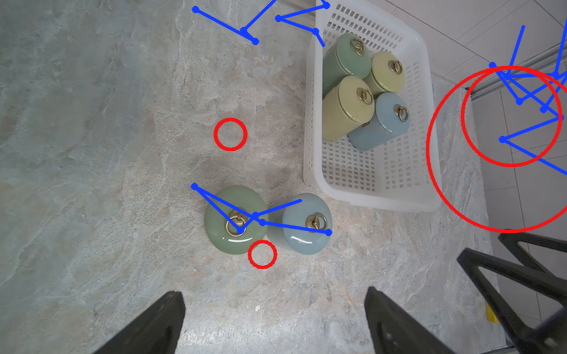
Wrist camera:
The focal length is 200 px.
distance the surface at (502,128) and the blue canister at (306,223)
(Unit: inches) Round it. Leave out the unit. 30
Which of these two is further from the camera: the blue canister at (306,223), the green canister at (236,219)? blue canister
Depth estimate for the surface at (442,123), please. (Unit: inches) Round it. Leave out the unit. 22
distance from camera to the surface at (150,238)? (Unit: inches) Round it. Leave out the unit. 11
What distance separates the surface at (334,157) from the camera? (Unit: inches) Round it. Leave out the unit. 16
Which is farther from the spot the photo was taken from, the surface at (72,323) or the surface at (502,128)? surface at (502,128)
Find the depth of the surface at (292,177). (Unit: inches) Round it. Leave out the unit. 14
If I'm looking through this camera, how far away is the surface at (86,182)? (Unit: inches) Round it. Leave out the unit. 10
